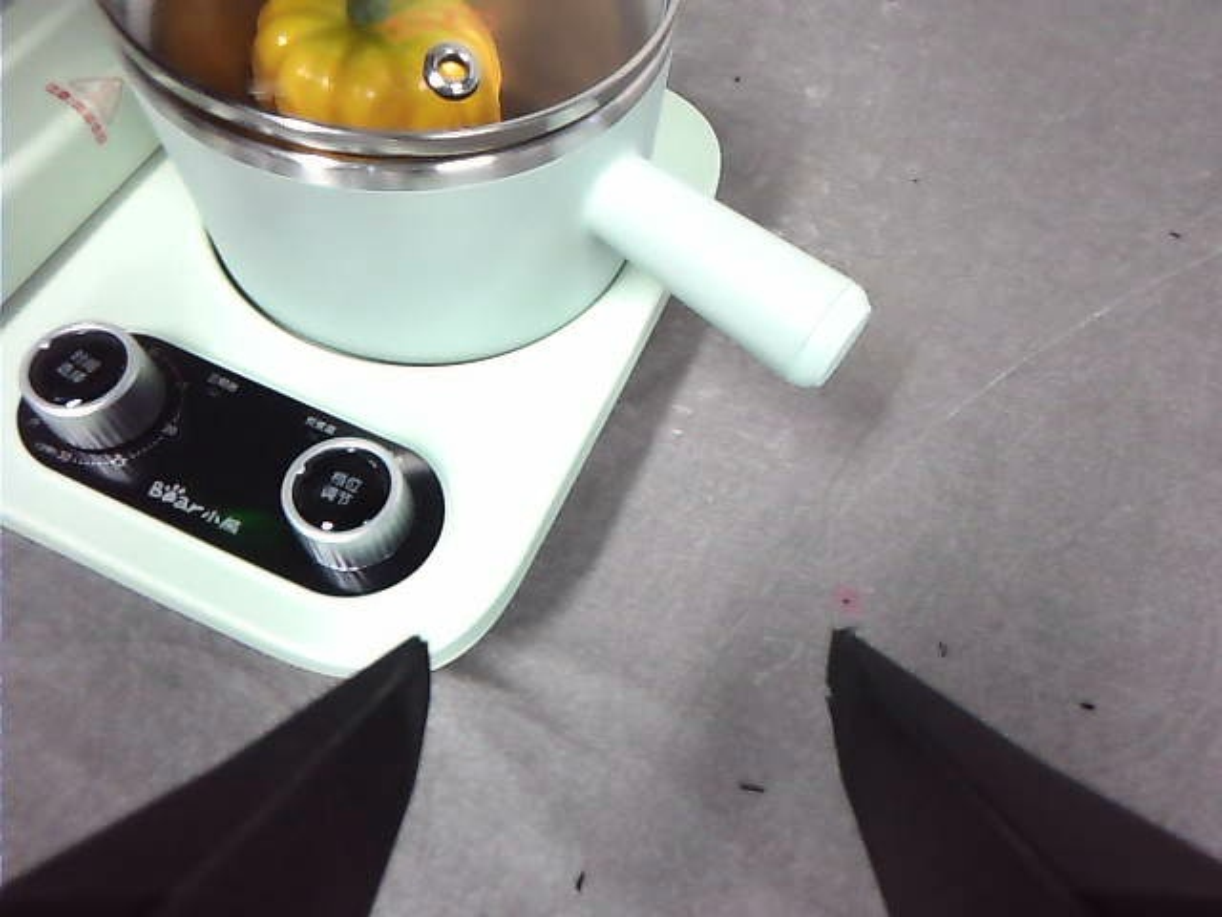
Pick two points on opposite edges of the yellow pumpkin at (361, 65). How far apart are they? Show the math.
Physical size ≈ 7.9 cm
Edge pixels: (254, 65), (499, 65)
Size in the image = 499 - 254 = 245 px
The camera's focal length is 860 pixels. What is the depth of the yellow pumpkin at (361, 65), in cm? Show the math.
Distance from the camera = focal length * physical size / size in the image = 860 * 7.9 / 245 = 27.7 cm
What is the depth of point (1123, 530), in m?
0.339
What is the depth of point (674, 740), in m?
0.288
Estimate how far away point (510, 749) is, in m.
0.282
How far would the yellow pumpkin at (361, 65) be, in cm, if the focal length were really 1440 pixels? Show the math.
Distance from the camera = focal length * physical size / size in the image = 1440 * 7.9 / 245 = 46.4 cm
